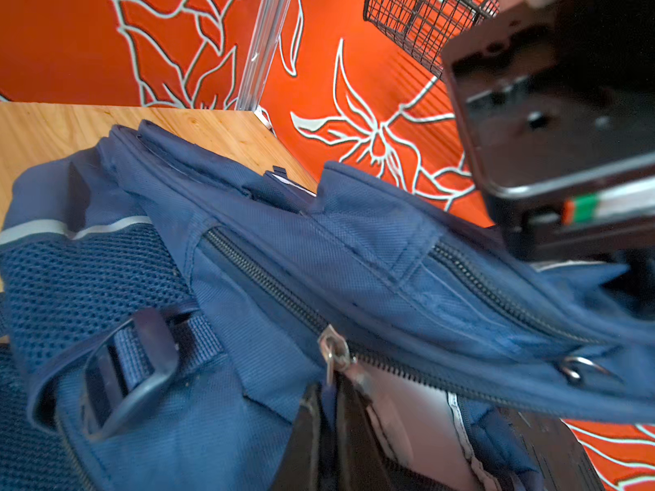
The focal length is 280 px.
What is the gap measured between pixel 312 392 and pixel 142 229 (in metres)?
0.137

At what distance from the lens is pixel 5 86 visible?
0.368 meters

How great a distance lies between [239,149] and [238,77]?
0.634 feet

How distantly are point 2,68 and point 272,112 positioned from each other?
401mm

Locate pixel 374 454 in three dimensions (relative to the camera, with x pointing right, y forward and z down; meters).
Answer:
(0.011, 0.063, 0.044)

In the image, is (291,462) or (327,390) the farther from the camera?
(327,390)

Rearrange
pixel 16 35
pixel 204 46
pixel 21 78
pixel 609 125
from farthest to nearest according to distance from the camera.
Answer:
1. pixel 204 46
2. pixel 21 78
3. pixel 16 35
4. pixel 609 125

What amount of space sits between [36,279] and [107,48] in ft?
1.489

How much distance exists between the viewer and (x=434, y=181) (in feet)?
1.453

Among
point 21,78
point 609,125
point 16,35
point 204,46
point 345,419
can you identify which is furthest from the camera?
point 204,46

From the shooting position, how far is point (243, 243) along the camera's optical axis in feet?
0.436

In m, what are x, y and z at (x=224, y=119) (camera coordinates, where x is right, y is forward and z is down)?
(-0.204, 0.543, -0.236)

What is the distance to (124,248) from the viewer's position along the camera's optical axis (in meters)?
0.149

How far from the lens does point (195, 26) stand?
0.467m

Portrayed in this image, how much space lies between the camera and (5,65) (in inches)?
13.96

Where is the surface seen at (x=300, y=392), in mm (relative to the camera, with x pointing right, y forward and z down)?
(-11, 113, 55)

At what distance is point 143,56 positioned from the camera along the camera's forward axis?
44.8 centimetres

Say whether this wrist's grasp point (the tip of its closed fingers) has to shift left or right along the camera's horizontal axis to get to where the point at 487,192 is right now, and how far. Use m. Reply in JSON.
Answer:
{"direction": "right", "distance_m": 0.035}

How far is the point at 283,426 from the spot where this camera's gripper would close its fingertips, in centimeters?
3.9

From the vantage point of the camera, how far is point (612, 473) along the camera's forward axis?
1.339 ft

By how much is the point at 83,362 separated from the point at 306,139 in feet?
1.726

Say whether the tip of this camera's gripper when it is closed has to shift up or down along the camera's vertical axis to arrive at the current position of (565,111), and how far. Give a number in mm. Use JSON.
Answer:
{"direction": "up", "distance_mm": 74}

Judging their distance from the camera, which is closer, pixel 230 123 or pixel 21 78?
pixel 21 78

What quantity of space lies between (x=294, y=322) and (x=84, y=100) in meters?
0.551

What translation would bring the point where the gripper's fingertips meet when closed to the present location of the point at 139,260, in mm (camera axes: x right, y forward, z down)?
(-100, 53, -40)

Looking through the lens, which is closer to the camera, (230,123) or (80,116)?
(80,116)

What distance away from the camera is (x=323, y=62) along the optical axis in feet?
1.645
